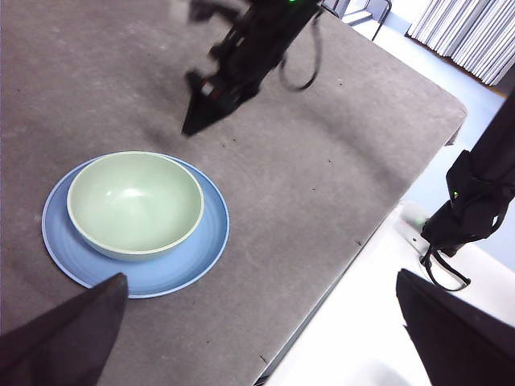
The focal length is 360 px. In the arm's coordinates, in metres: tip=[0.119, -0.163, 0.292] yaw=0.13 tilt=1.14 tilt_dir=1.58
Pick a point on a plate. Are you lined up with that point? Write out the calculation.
Plate: at (204, 249)
Spot straight below the gripper: below the image
Error right in the image ≈ -0.008 m
Error up in the image ≈ 0.189 m
Image right, in the arm's axes = (cos(yaw), sin(yaw)) = (cos(0.13), sin(0.13)) = (0.992, 0.130)
Image up, in the arm's axes = (-sin(yaw), cos(yaw)) = (-0.130, 0.992)
Move = error right × image right + error up × image up = -0.008 × (0.992, 0.130) + 0.189 × (-0.130, 0.992) = (-0.033, 0.186) m
Target = tip + move = (0.119, -0.163) + (-0.033, 0.186) = (0.086, 0.023) m
Distance to move = √((-0.033)² + 0.186²) = 0.189 m
Lined up (within 0.02 m)? 0.189 ≥ 0.02, so no
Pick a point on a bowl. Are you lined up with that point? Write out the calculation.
Bowl: at (133, 202)
Spot straight below the gripper: below the image
Error right in the image ≈ -0.101 m
Error up in the image ≈ 0.237 m
Image right, in the arm's axes = (cos(yaw), sin(yaw)) = (cos(0.13), sin(0.13)) = (0.992, 0.130)
Image up, in the arm's axes = (-sin(yaw), cos(yaw)) = (-0.130, 0.992)
Move = error right × image right + error up × image up = -0.101 × (0.992, 0.130) + 0.237 × (-0.130, 0.992) = (-0.131, 0.222) m
Target = tip + move = (0.119, -0.163) + (-0.131, 0.222) = (-0.012, 0.059) m
Distance to move = √((-0.131)² + 0.222²) = 0.258 m
Lined up (within 0.02 m)? 0.258 ≥ 0.02, so no
